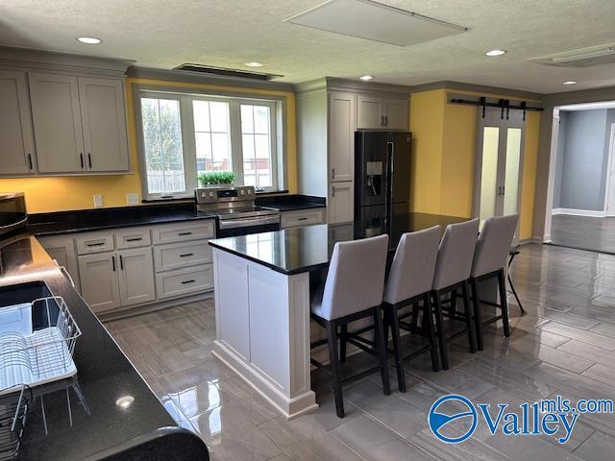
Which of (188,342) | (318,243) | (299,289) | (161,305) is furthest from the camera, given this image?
(161,305)

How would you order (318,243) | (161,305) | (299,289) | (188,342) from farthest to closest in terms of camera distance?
1. (161,305)
2. (188,342)
3. (318,243)
4. (299,289)

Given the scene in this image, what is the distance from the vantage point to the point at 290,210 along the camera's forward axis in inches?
192

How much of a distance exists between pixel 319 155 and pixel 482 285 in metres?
2.37

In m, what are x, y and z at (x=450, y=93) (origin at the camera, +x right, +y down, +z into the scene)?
(1.78, -1.70, 5.26)

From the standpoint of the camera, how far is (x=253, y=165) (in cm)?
527

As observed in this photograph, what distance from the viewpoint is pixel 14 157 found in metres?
3.42

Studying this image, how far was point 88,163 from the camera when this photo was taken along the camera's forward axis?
377 centimetres

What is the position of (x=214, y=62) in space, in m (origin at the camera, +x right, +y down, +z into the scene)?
(-0.86, -1.55, 3.91)

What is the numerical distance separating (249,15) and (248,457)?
2494 millimetres

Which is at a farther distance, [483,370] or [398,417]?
[483,370]

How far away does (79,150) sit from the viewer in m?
3.70

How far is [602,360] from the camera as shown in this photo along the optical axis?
300cm

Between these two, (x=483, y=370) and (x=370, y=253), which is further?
(x=483, y=370)

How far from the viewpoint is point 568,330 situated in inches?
139

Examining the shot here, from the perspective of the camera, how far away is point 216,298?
3133 mm

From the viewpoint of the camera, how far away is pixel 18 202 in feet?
10.8

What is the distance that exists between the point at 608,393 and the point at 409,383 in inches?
46.9

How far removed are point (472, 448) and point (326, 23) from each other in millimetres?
2587

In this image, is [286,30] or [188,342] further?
[188,342]

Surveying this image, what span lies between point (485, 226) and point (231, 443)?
2.30m

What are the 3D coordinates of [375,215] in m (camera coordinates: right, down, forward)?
(0.87, -0.19, 5.45)

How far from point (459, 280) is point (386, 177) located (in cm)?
253
